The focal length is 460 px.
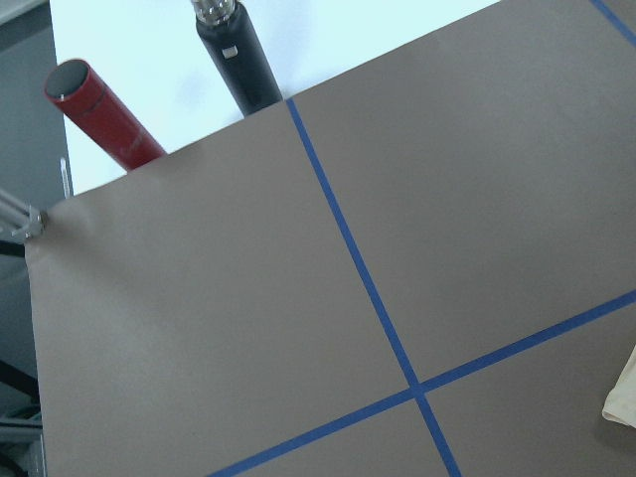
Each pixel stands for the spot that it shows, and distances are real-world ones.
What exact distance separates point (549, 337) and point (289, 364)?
25.6 centimetres

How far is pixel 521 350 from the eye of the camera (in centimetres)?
44.1

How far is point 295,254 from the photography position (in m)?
0.53

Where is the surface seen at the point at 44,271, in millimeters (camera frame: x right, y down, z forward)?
(-356, 40, 599)

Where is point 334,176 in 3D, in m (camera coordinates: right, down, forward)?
(0.019, -0.079, 0.562)

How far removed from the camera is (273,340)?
1.633ft

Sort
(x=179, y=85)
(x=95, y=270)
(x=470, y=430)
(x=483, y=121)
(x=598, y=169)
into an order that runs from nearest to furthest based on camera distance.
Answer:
1. (x=470, y=430)
2. (x=598, y=169)
3. (x=483, y=121)
4. (x=95, y=270)
5. (x=179, y=85)

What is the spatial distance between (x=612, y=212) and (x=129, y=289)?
545 mm

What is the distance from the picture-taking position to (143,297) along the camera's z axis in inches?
21.78

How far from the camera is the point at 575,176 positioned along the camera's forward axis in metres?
0.49

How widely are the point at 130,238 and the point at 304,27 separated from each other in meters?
0.49

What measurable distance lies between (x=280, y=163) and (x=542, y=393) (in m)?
0.38

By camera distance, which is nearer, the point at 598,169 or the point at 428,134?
the point at 598,169

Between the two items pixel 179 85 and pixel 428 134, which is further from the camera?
pixel 179 85

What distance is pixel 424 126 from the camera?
22.11 inches

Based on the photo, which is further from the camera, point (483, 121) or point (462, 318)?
point (483, 121)

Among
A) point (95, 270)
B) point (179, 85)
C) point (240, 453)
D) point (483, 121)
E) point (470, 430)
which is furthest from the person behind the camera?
point (179, 85)

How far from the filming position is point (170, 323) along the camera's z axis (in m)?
0.53

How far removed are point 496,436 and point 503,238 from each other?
0.20 meters

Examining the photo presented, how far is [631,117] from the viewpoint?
50.7cm

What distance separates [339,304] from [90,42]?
0.80m

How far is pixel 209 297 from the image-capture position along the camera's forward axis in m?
0.53

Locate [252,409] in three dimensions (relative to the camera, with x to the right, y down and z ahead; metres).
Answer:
(-0.067, 0.173, 0.473)
